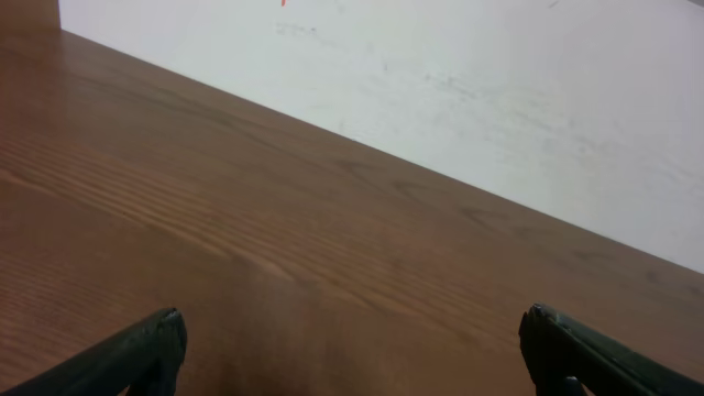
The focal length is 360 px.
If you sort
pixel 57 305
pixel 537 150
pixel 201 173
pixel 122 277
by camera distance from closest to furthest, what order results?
pixel 57 305, pixel 122 277, pixel 201 173, pixel 537 150

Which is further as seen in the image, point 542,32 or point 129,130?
point 542,32

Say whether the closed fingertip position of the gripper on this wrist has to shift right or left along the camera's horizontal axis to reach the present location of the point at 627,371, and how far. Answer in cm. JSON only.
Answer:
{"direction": "right", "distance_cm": 4.8}

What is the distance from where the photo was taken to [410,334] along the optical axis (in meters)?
0.315

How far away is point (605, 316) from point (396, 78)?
43.1 centimetres

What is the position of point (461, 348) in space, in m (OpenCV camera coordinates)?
(0.097, 0.135, 0.322)

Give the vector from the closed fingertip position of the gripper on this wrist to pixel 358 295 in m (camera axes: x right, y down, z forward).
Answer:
(0.004, 0.055, 0.236)

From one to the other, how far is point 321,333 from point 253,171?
23.3cm

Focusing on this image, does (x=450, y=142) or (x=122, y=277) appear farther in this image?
(x=450, y=142)

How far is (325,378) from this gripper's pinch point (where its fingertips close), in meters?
0.188

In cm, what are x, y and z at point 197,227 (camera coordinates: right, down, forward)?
(-14.7, 2.6, 33.3)

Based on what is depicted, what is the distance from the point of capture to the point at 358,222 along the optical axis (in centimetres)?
42.5

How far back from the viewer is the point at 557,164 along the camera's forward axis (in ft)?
1.928

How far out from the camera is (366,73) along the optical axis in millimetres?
555

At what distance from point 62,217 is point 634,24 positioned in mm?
692

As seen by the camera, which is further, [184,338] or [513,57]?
[513,57]

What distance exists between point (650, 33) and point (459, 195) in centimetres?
33.4

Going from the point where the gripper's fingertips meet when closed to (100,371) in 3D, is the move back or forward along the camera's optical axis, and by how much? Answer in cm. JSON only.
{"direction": "back", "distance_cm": 3.1}

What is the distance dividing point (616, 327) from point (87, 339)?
1.756ft

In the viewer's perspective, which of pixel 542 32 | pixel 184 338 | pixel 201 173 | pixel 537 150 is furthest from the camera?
pixel 537 150

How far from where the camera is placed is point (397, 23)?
515mm

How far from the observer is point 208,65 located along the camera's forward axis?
585 millimetres

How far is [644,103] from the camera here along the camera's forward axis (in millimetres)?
524

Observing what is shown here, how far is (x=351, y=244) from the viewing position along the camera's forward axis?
1.275 ft

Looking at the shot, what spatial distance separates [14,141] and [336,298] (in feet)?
1.135

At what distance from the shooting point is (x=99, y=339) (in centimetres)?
22.6

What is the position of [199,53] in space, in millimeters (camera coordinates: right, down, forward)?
(-252, -237, 577)
